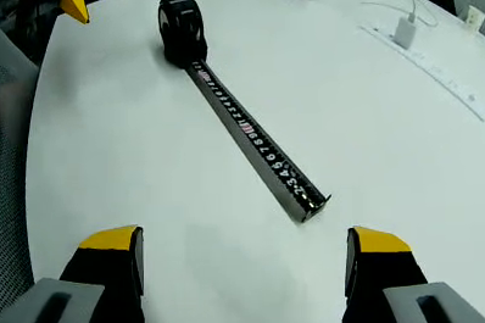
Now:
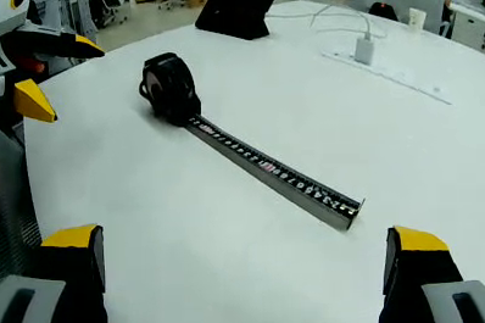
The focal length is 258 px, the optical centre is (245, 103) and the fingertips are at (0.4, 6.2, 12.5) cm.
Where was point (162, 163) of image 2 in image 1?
[155, 101]
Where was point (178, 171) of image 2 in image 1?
[166, 112]
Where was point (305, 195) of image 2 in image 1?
[271, 170]
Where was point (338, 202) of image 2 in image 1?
[302, 189]
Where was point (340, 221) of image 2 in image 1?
[298, 210]
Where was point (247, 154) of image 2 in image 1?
[233, 109]
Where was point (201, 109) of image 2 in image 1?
[207, 55]
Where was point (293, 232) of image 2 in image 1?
[250, 209]
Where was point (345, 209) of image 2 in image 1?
[306, 200]
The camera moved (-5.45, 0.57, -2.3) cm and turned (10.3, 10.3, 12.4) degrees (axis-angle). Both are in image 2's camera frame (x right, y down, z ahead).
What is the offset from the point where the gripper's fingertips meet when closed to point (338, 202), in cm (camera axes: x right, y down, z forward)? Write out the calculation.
Match in image 1: (302, 189)
Lens distortion: too large to triangulate
Estimated depth: about 21.0 cm
Right of the camera: about 8.3 cm
Down from the camera: about 9.0 cm
From the fingertips = (right, down, depth) - fingertips = (8.3, 9.0, 21.0) - (0.4, 6.2, 12.5) = (7.9, 2.8, 8.5) cm
If I closed now, would that point be between the fingertips? no
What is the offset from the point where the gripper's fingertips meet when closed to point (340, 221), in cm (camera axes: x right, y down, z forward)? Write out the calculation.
Match in image 1: (298, 210)
Lens distortion: too large to triangulate
Estimated depth: about 20.3 cm
Right of the camera: about 8.5 cm
Down from the camera: about 10.5 cm
From the fingertips = (right, down, depth) - fingertips = (8.5, 10.5, 20.3) - (0.4, 6.2, 12.5) = (8.1, 4.3, 7.8) cm
If I closed now, would that point be between the fingertips? no
